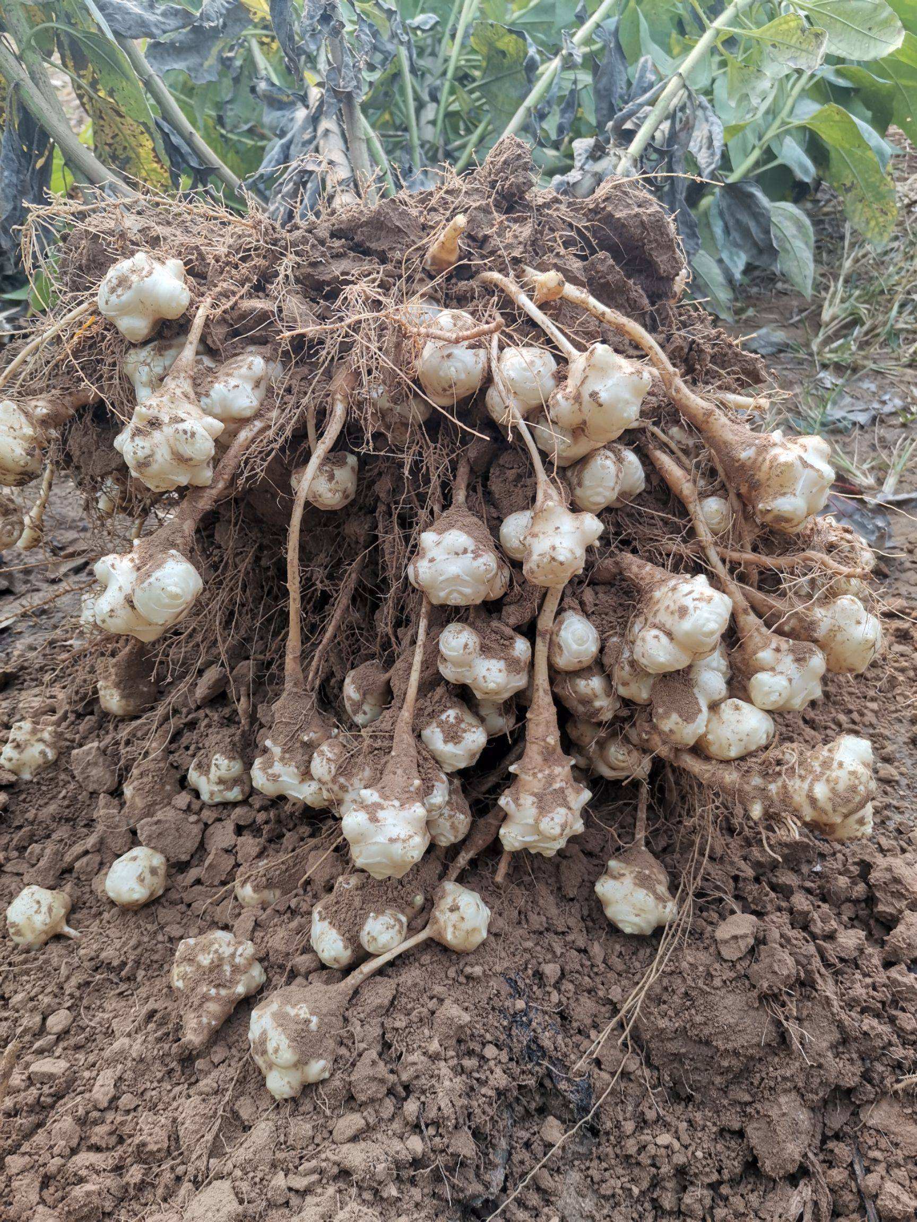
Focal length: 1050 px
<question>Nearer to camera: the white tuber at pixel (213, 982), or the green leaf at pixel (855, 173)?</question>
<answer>the white tuber</answer>
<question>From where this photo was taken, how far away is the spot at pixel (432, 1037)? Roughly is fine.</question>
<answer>59cm</answer>
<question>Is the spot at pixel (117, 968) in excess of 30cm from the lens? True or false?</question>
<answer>true</answer>
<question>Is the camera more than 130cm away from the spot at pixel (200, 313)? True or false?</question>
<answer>false</answer>
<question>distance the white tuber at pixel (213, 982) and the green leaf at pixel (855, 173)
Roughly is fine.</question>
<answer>90cm</answer>
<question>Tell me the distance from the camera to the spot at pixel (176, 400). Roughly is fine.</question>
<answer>60cm</answer>
